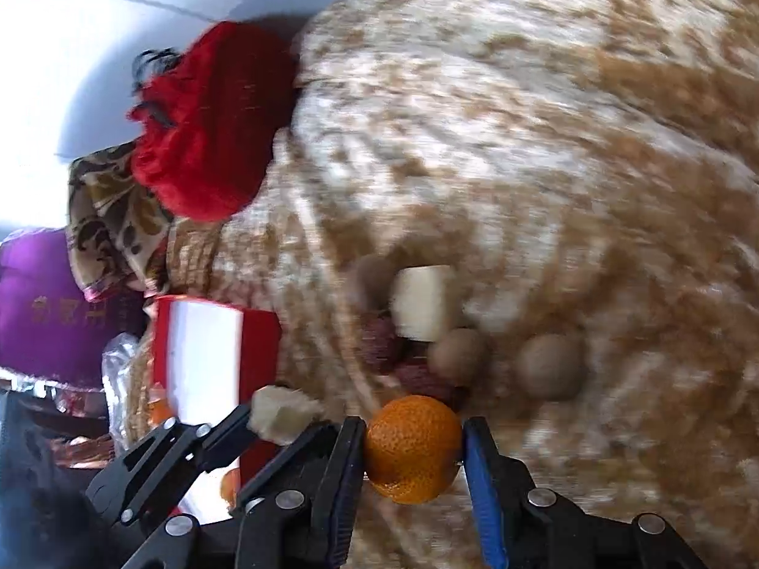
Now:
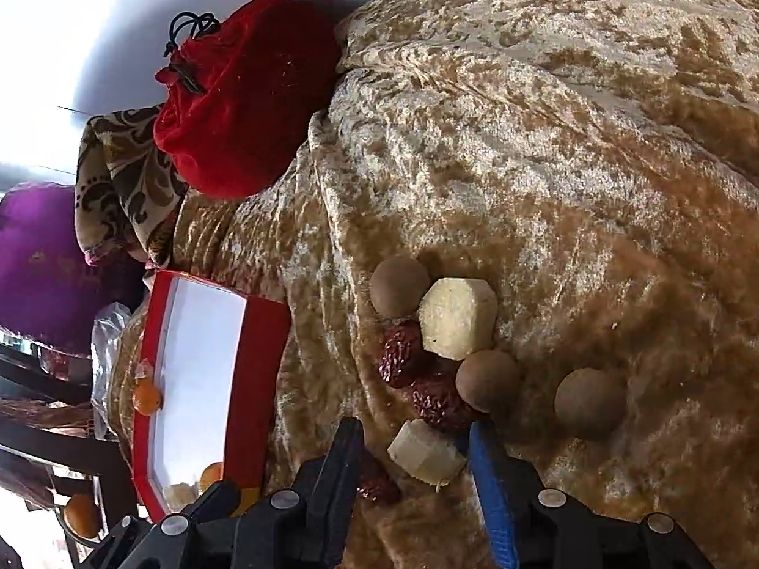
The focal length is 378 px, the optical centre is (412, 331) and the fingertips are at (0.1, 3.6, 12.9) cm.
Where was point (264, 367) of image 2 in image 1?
[263, 374]
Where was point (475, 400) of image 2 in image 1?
[452, 377]
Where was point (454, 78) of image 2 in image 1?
[398, 80]
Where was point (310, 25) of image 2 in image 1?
[263, 47]
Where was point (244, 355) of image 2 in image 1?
[244, 365]
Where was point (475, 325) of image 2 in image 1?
[443, 308]
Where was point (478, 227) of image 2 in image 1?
[435, 217]
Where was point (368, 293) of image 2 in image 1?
[347, 291]
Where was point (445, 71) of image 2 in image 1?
[389, 75]
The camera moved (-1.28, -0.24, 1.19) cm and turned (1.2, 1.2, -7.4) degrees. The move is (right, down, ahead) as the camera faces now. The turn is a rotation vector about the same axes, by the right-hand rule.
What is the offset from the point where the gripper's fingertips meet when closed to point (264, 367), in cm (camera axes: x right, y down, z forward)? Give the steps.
In image 1: (263, 374)
Lens distortion: too large to triangulate
Depth by eye ~ 19.9 cm
Right of the camera ~ -8.2 cm
Down from the camera ~ 2.0 cm
From the fingertips = (right, down, depth) - fingertips = (-8.2, 2.0, 19.9) - (0.1, 3.6, 12.9) = (-8.3, -1.6, 7.0) cm
Between the fingers? no
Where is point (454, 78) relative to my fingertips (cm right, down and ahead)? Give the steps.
In image 1: (398, 80)
Lens distortion: too large to triangulate
Depth by eye ~ 13.2 cm
Right of the camera ~ 1.8 cm
Down from the camera ~ -10.6 cm
From the fingertips = (right, down, depth) - fingertips = (1.8, -10.6, 13.2) - (0.1, 3.6, 12.9) = (1.7, -14.2, 0.3) cm
Between the fingers? no
